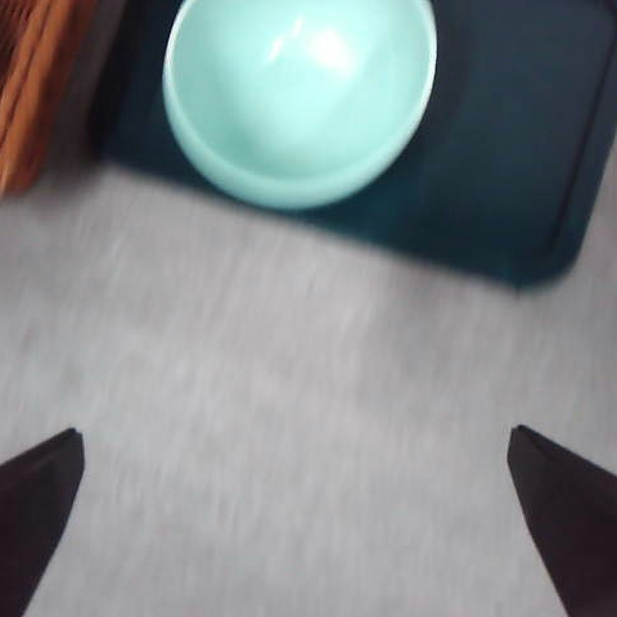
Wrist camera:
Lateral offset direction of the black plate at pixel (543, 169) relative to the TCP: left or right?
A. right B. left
A.
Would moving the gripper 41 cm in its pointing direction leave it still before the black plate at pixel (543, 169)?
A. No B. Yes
A.
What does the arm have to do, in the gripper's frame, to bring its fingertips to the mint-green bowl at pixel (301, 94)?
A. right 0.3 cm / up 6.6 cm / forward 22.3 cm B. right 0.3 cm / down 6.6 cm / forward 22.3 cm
A.
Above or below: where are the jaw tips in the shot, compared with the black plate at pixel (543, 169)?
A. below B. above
A.
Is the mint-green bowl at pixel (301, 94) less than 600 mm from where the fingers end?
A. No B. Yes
B.
